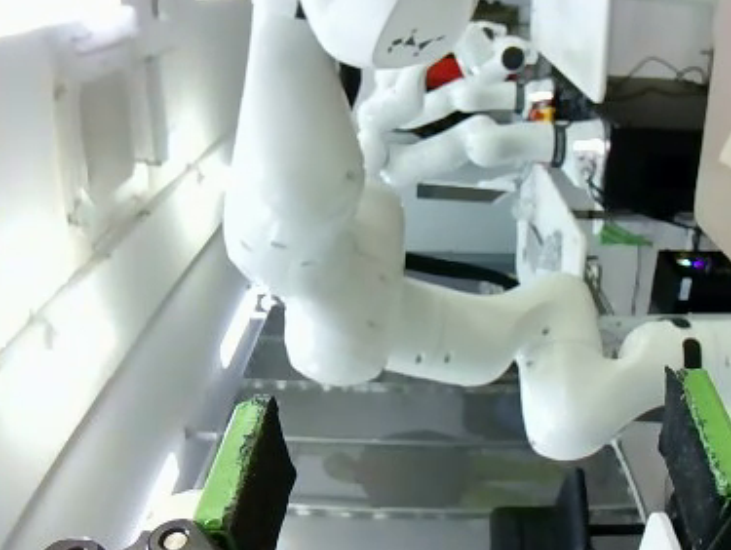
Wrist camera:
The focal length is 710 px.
**Could you estimate how far the spot at 227,305 is from the camera (m)? Just the number.**
4.09

**Along the camera's viewing axis, how much farther is the spot at 137,398 than the spot at 562,367 (m)? Just the number.**
2.30

**Checking: how far is the spot at 347,451 from my camera right now (m)? Just the number.**
3.91

**What is the distance between the spot at 119,467 and the spot at 347,451, measured point to point (m)? Just the number.**
1.40

**Tell me the distance from the viewpoint to the spot at 119,467. Measure in m. Just the number.**
2.92

**Of the spot at 353,480 and the spot at 601,6, which lies nearer to the camera?**
spot at 601,6

